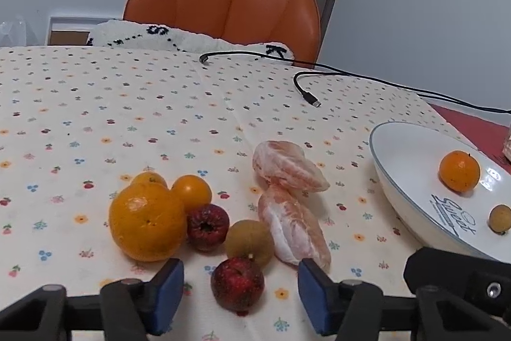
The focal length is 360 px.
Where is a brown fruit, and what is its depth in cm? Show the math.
Pixel: (248, 238)
Edge pixels: (227, 234), (274, 248)
Size in the image = sqrt((274 - 227)^2 + (248 - 234)^2) = 49 px
Actual size: about 2.6 cm
Distance = focal length * actual size / size in the image = 360 * 2.6 / 49 = 19.1 cm
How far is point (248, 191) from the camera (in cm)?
24.8
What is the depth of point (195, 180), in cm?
21.0
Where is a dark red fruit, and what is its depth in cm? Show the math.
Pixel: (237, 281)
Edge pixels: (218, 303), (257, 264)
Size in the image = sqrt((257 - 218)^2 + (303 - 264)^2) = 55 px
Actual size: about 2.6 cm
Distance = focal length * actual size / size in the image = 360 * 2.6 / 55 = 17.0 cm
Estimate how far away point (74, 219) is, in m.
0.188
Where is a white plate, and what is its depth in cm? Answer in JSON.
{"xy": [408, 151], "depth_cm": 32.3}
